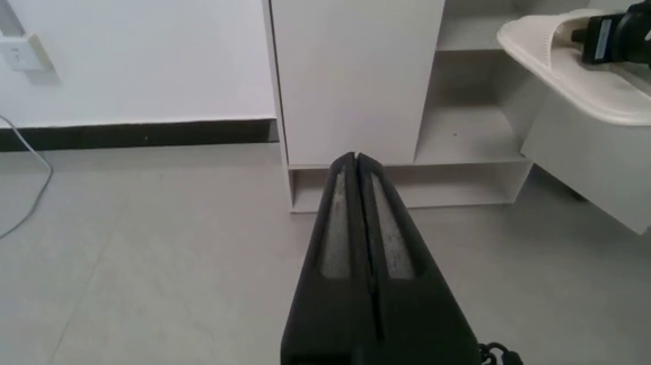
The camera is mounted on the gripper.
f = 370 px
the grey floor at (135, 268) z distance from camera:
65.6 centimeters
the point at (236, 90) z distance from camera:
81.3 centimeters
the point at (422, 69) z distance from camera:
53.3 centimeters
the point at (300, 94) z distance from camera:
55.1 centimeters
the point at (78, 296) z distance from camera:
61.7 centimeters
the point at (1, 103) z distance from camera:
79.4 centimeters
